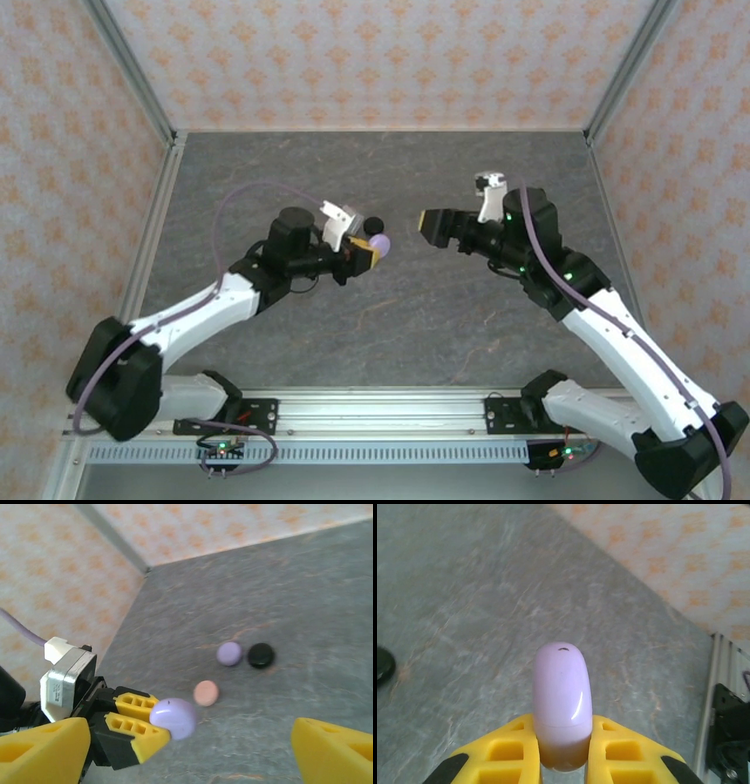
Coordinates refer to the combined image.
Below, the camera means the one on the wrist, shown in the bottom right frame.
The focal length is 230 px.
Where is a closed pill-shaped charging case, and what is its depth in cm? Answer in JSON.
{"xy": [563, 696], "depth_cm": 7.0}
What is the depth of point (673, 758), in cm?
6.0
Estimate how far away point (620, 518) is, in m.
0.613
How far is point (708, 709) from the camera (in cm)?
42.1
